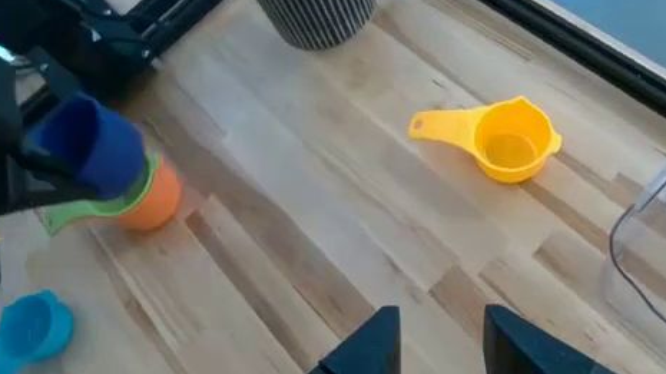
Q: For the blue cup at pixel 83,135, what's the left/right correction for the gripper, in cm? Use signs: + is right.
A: -26.6
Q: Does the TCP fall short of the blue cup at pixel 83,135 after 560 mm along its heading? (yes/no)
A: No.
